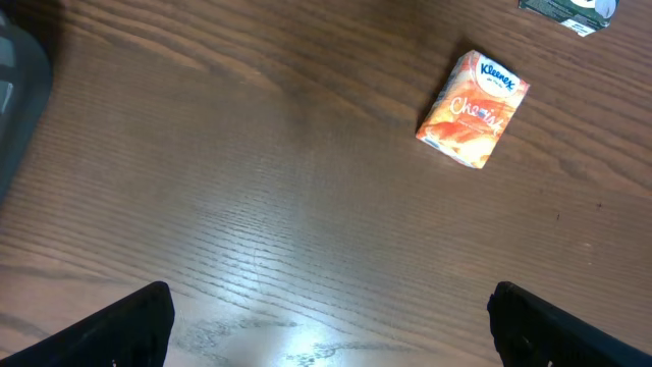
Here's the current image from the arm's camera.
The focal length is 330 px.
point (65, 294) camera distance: 26.0 centimetres
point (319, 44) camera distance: 25.8 centimetres
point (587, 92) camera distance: 28.0 centimetres
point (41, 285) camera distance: 25.8 centimetres
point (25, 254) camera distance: 25.5 centimetres
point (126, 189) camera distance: 25.7 centimetres
